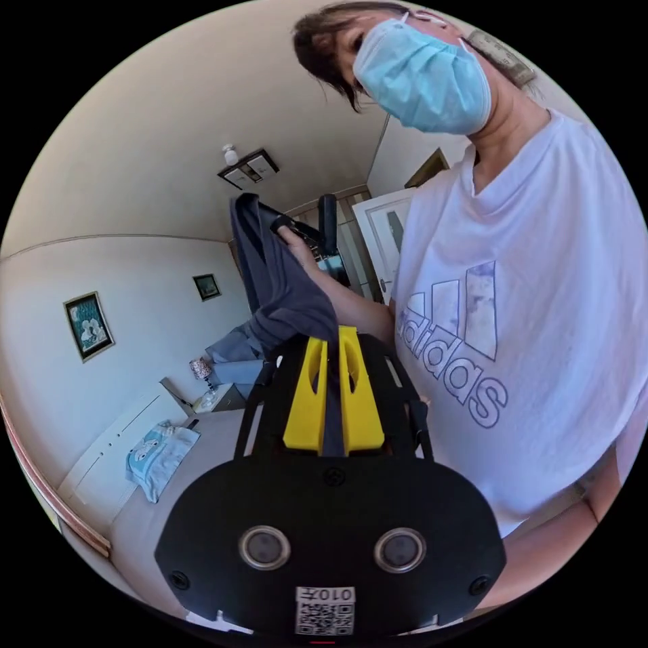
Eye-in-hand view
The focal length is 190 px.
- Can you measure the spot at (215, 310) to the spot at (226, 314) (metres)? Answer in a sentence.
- I'd say 0.26 metres.
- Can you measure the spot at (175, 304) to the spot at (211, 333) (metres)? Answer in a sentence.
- I'd say 0.77 metres.
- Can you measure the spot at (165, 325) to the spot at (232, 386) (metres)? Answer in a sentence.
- I'd say 1.23 metres.
